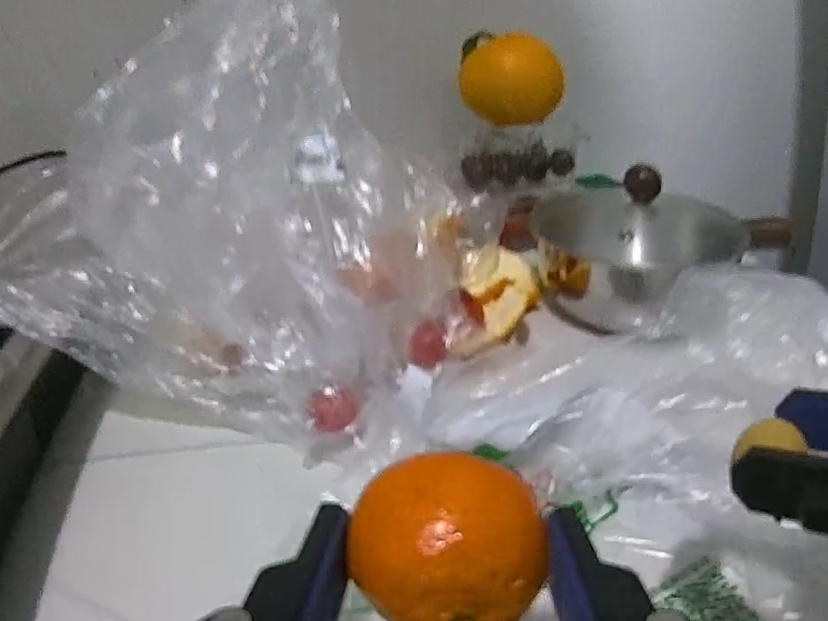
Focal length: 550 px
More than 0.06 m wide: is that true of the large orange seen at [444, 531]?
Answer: no
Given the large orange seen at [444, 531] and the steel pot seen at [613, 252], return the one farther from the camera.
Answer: the steel pot
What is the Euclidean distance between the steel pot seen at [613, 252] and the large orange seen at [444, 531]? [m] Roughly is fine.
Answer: 0.29 m
